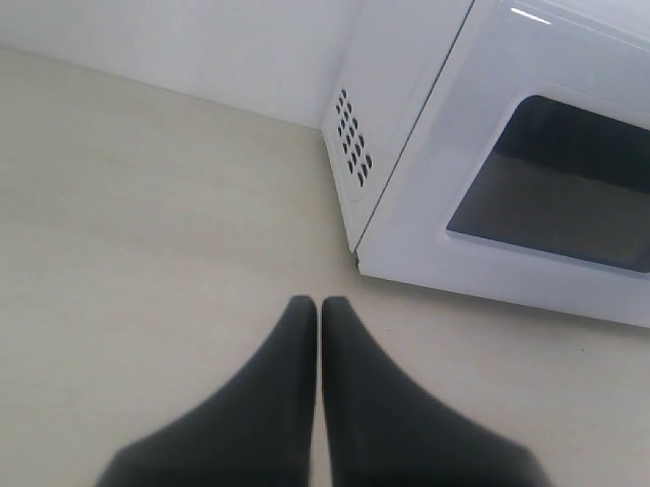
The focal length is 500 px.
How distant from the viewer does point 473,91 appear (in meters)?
0.33

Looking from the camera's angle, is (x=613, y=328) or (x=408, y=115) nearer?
(x=408, y=115)

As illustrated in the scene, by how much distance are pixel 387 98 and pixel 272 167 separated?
17.4 centimetres

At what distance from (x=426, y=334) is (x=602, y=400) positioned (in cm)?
15.6

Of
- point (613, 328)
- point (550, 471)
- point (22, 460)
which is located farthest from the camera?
point (613, 328)

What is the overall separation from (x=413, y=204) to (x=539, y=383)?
7.12 inches

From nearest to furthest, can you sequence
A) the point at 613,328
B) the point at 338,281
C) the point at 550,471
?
1. the point at 550,471
2. the point at 338,281
3. the point at 613,328

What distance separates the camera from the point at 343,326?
0.10m

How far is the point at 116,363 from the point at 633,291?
1.477 ft

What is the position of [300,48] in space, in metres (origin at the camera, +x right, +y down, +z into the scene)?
(-0.027, -0.202, 0.587)

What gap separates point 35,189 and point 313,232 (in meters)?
0.23

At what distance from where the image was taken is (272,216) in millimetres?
474

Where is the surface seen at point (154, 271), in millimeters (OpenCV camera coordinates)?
(-124, 37, 369)

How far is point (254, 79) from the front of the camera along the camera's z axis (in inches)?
23.99

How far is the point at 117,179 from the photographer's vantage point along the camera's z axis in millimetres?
444

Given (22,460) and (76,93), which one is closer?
(22,460)

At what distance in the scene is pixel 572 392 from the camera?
411 millimetres

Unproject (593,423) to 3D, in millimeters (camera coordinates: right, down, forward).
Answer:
(208, 156, 389)

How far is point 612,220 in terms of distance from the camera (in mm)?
415

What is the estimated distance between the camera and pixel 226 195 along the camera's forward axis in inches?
18.84

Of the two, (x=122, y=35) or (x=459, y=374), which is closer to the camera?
(x=459, y=374)

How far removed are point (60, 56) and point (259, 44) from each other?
0.759 feet

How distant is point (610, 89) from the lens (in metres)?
0.34
